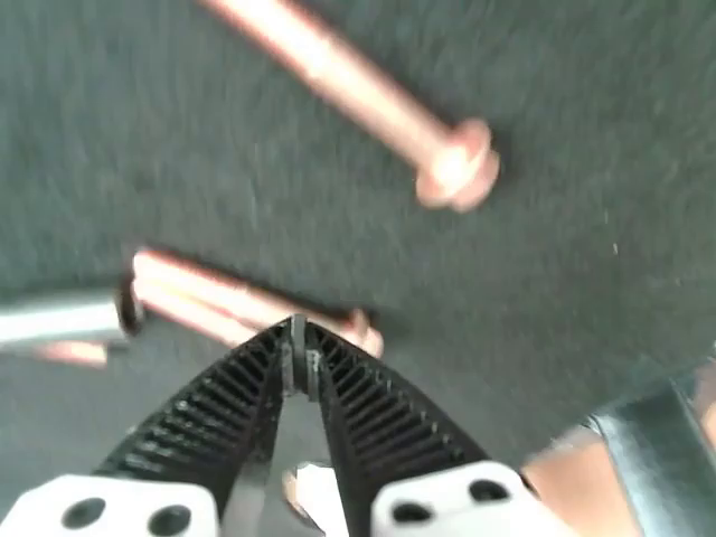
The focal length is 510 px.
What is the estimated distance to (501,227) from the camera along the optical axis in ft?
0.48

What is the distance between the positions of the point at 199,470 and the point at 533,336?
13.5cm

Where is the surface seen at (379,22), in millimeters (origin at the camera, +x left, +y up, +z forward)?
(-7, 50, 109)

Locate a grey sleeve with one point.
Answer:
[56,320]

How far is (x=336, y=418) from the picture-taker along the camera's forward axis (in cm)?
10.1

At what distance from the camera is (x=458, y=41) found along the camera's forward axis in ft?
0.37

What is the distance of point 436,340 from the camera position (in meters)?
0.18

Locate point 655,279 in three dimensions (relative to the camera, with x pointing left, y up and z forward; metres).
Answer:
(-0.098, -0.007, 0.163)

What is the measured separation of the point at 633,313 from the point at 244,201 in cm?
13.5

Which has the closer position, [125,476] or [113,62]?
[125,476]

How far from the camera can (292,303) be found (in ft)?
0.56

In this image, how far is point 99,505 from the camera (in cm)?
7.4

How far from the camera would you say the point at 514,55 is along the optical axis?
11.4 cm

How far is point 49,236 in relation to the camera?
150 millimetres

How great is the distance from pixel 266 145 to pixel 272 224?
0.03m

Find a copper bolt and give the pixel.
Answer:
(213, 294)

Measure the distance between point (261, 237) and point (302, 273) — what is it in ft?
0.06

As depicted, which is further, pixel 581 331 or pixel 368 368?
pixel 581 331

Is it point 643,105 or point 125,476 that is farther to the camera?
point 643,105
